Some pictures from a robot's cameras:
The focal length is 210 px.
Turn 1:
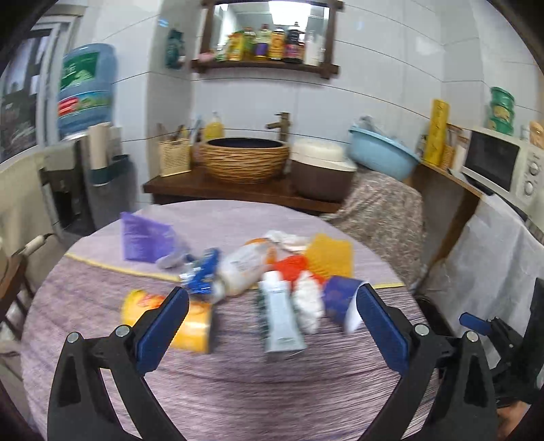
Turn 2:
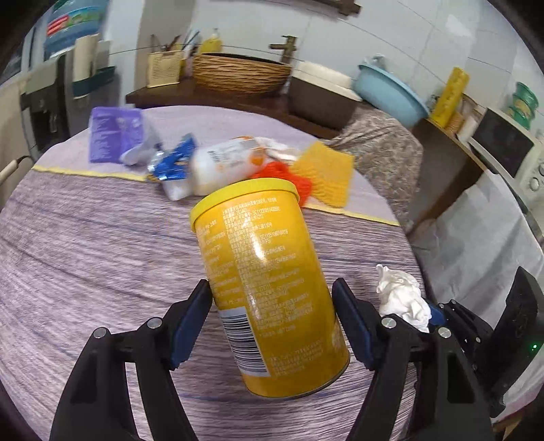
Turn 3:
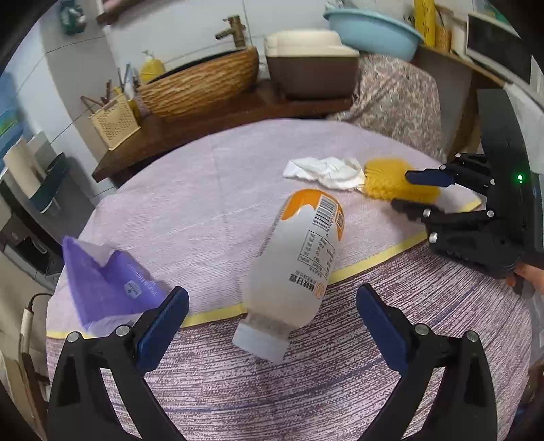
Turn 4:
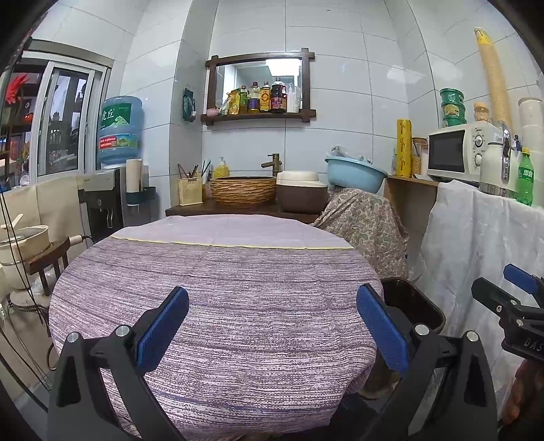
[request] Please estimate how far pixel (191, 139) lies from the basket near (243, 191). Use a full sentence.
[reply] Measured point to point, pixel (191, 139) and the basket near (243, 191) are 23.8 inches apart.
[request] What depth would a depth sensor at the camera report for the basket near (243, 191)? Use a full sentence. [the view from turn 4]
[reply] The camera's distance to the basket near (243, 191) comes out to 38.9 inches.
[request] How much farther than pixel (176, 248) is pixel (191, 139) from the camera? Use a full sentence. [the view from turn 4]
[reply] With pixel (176, 248) set to zero depth, pixel (191, 139) sits at 27.5 inches.
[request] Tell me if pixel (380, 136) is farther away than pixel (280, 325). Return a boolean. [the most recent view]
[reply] True
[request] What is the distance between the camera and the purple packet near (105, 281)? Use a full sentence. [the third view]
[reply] The purple packet near (105, 281) sits 6.3 inches from the camera.
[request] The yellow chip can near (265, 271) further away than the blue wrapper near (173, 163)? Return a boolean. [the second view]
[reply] False
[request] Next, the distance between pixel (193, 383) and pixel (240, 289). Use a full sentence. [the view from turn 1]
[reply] Pixel (240, 289) lies at a distance from pixel (193, 383) of about 6.3 inches.
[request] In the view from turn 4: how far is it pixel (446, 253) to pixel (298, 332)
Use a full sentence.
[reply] The actual distance between pixel (446, 253) and pixel (298, 332) is close to 25.1 inches.
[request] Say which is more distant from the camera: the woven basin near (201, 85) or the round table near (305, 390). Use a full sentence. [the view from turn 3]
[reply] Of the woven basin near (201, 85) and the round table near (305, 390), the camera is farther from the woven basin.
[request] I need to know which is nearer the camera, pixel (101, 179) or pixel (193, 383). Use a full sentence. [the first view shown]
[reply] Comparing how far pixel (101, 179) and pixel (193, 383) are from the camera, the nearer is pixel (193, 383).
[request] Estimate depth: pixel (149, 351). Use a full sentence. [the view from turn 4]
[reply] The z-distance from the camera to pixel (149, 351) is 2.4 inches.
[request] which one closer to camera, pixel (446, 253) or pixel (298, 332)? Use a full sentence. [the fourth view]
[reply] Between pixel (446, 253) and pixel (298, 332), the lens is nearest to pixel (298, 332).
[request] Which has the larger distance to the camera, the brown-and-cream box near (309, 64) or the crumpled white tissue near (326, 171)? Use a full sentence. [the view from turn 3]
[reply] Of the brown-and-cream box near (309, 64) and the crumpled white tissue near (326, 171), the one sitting further away is the brown-and-cream box.
